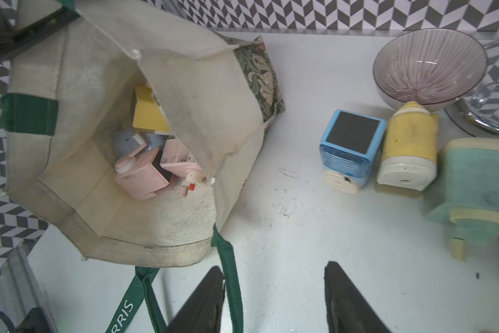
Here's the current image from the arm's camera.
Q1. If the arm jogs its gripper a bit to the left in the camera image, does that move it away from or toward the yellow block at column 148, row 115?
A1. toward

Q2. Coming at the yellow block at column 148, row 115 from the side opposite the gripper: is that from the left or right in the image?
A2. left

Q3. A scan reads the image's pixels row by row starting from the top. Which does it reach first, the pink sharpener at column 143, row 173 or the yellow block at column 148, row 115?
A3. the yellow block

